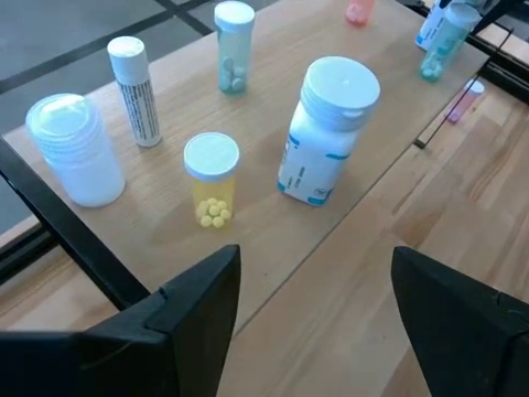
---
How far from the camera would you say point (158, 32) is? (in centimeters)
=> 184.1
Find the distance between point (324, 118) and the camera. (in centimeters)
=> 17.7
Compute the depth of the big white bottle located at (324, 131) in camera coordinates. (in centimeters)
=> 18.3
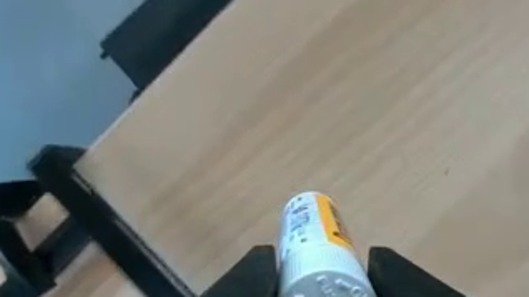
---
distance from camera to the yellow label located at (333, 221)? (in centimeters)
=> 12.1
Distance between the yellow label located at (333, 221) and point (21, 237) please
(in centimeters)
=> 29.2
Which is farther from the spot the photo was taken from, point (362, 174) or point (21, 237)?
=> point (21, 237)
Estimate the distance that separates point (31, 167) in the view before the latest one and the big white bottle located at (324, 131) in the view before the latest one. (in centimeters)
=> 17.8
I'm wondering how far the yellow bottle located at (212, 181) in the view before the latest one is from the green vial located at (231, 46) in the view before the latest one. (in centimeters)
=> 12.2
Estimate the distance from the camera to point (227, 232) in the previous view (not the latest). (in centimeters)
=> 21.8
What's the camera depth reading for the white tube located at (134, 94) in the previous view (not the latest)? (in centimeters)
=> 20.7
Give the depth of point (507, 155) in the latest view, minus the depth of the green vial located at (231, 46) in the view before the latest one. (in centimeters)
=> -4.7
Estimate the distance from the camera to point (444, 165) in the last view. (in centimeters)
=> 20.4
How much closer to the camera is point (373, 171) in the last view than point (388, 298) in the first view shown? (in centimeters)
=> 15.1
